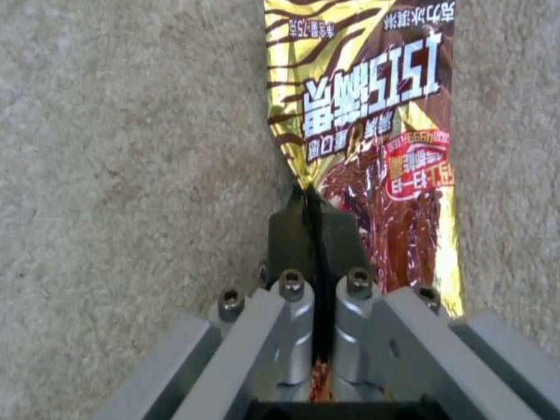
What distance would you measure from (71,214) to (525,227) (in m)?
0.212

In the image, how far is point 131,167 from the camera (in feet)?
0.404

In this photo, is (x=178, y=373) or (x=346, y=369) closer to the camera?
(x=178, y=373)

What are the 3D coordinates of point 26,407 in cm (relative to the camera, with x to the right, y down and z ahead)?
(-9.9, 5.8, 11.7)

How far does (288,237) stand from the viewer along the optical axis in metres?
0.110

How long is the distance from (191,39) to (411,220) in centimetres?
11.4

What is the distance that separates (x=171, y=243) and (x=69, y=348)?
0.050 metres

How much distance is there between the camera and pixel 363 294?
89 mm

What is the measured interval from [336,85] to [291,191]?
4.1cm

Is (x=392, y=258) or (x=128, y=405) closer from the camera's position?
(x=128, y=405)

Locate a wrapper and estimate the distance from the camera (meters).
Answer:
(378,108), 0.133 meters

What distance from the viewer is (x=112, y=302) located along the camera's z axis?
0.122 m

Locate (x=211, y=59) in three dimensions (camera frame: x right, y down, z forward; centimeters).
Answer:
(-3.0, -5.0, 13.3)

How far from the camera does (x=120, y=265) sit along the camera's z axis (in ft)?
0.403

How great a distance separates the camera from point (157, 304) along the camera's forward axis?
126 mm

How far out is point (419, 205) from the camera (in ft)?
0.445

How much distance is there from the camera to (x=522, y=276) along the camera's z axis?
153 millimetres

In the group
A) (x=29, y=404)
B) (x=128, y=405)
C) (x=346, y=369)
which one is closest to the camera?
(x=128, y=405)
